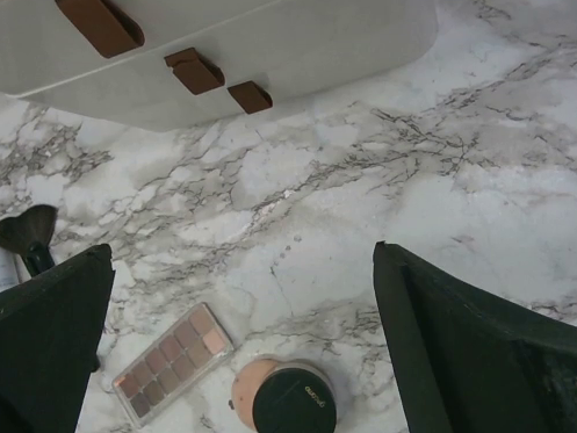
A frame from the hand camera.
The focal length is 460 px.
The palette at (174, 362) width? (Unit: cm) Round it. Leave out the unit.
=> 5
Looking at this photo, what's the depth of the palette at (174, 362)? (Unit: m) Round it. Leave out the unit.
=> 0.41
